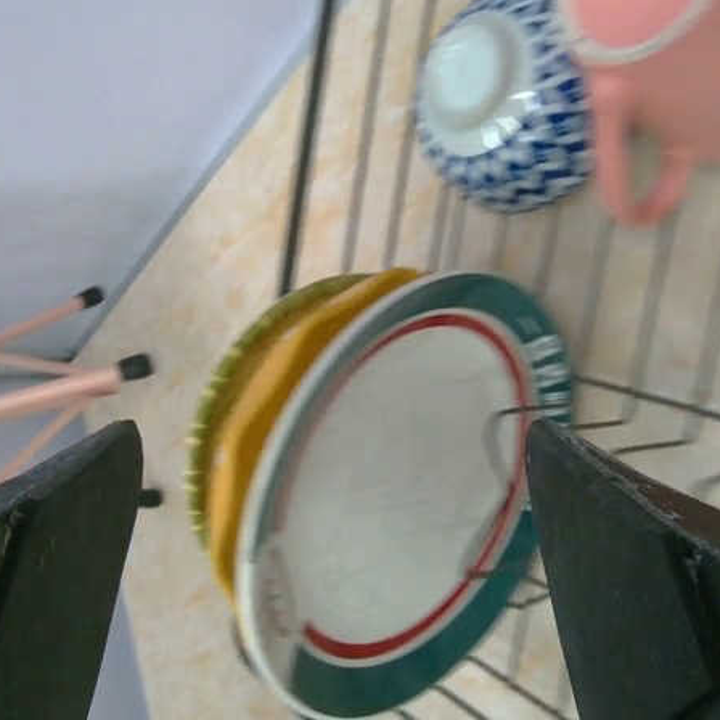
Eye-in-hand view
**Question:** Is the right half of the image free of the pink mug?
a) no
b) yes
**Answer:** a

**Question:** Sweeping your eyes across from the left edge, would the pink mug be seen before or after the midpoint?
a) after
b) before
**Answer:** a

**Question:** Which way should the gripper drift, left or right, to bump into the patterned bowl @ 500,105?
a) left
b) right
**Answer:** b

